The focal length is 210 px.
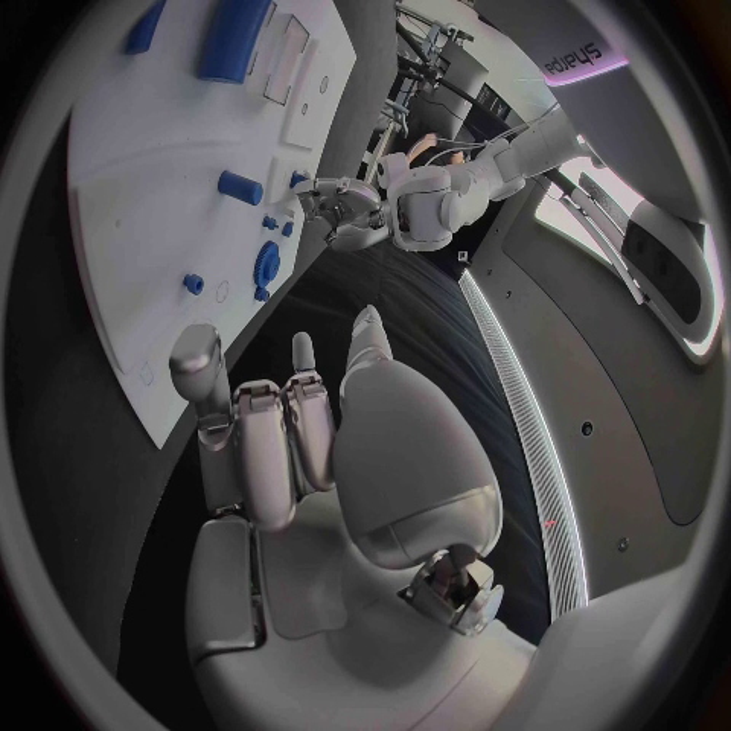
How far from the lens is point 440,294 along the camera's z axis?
2017mm

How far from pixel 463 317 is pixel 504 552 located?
70.35 inches

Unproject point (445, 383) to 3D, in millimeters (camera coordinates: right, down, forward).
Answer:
(477, 78, 1081)

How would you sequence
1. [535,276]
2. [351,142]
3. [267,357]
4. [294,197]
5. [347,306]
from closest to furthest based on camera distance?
[294,197], [351,142], [267,357], [347,306], [535,276]

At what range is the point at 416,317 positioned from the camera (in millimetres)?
1383

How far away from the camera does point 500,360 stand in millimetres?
1547

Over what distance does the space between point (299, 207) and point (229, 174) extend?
233mm

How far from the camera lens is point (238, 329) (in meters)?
0.282

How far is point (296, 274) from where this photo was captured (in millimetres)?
494

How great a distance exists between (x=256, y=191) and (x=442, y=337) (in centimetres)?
144.7

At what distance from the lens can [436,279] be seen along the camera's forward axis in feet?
7.640

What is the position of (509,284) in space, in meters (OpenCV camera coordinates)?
(1.616, -0.705, 1.802)

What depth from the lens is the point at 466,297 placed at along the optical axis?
8.266 ft

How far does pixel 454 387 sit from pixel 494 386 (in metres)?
0.562

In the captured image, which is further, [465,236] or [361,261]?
[465,236]

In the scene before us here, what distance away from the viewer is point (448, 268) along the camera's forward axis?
2821 millimetres

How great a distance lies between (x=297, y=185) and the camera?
0.238 metres

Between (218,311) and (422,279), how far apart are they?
83.17 inches

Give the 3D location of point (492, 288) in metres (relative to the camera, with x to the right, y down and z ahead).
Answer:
(1.587, -0.736, 2.083)

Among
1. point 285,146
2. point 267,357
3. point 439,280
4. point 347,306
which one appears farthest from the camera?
point 439,280

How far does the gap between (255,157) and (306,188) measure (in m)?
0.094

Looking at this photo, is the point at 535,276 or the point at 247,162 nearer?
the point at 247,162

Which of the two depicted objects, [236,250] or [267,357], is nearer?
[236,250]
